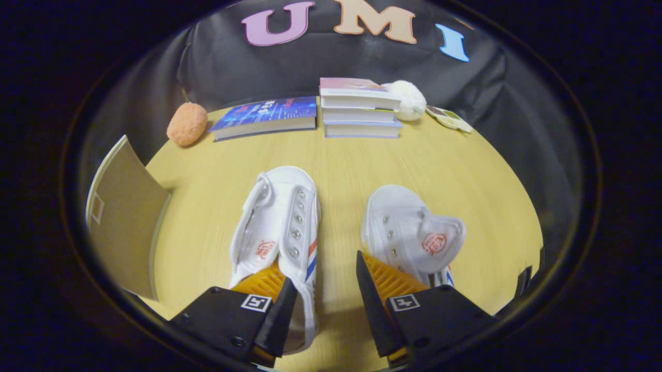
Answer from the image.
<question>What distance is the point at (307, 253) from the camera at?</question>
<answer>The scene depth at the point at (307, 253) is 129 mm.</answer>
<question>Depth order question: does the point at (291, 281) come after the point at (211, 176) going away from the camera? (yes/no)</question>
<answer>No.</answer>
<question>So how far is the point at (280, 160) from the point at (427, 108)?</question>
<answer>In the real scene, the point at (280, 160) and the point at (427, 108) are separated by 563 mm, point to point.</answer>
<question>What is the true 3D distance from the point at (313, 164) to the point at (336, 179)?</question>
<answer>The straight-line distance between the point at (313, 164) and the point at (336, 179) is 55 mm.</answer>
